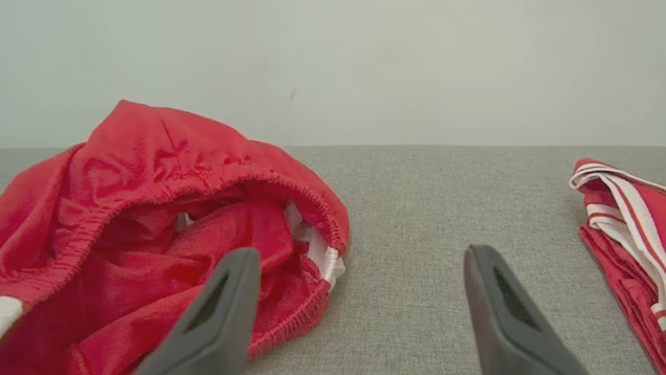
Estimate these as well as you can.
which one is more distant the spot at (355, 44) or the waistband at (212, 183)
I'd go with the spot at (355, 44).

